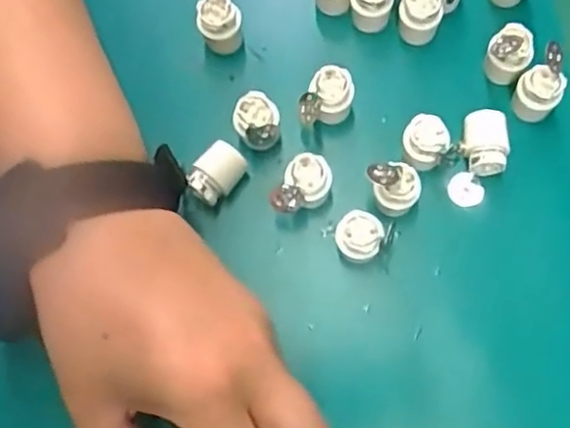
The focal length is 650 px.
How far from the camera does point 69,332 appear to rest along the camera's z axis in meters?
0.237

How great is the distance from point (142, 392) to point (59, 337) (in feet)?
0.124

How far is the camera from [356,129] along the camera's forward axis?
1.091ft

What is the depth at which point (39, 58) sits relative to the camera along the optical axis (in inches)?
10.78

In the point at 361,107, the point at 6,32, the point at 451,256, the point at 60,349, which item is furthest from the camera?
the point at 361,107

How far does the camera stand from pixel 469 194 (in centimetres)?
30.7

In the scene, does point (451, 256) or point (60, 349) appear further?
point (451, 256)

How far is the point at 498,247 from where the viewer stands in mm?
302

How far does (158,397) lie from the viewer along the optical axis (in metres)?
0.226

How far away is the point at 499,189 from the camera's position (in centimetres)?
31.1

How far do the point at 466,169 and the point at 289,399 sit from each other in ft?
0.470

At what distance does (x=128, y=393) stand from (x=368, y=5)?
0.209 m

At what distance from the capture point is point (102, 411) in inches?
9.50

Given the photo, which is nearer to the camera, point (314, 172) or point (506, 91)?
point (314, 172)

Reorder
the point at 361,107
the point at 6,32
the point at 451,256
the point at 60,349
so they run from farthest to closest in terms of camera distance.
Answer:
the point at 361,107 > the point at 451,256 > the point at 6,32 > the point at 60,349

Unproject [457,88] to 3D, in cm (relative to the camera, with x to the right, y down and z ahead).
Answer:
(8.8, -6.4, 32.6)

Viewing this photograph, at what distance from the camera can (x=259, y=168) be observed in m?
0.323

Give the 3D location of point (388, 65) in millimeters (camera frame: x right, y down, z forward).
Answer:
(54, -78, 337)

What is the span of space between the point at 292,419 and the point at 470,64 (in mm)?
200

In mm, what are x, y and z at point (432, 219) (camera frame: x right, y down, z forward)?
(72, 3, 309)

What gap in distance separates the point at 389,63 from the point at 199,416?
20.5 centimetres

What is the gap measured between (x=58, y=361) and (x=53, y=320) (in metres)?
0.016
